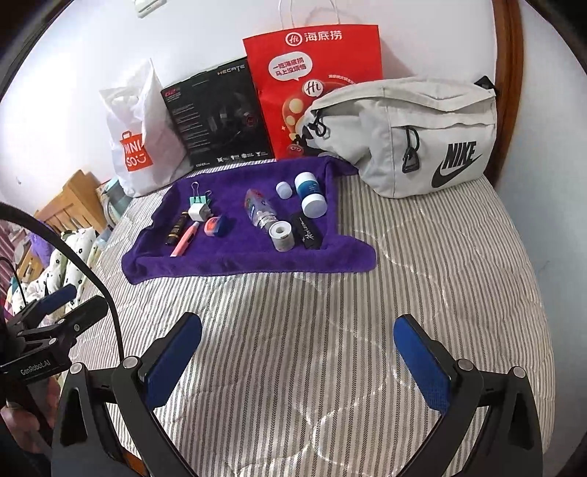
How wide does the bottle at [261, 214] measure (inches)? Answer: Close to 1.4 inches.
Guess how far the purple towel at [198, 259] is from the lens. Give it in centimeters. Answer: Its depth is about 28.4 centimeters.
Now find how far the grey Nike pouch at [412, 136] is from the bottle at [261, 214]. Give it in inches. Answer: I get 9.5 inches.
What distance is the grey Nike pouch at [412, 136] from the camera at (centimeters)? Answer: 25.0 centimeters or so.
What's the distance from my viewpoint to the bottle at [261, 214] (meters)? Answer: That's 0.314 meters.
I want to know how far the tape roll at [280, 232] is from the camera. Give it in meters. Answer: Depth: 0.301 meters.
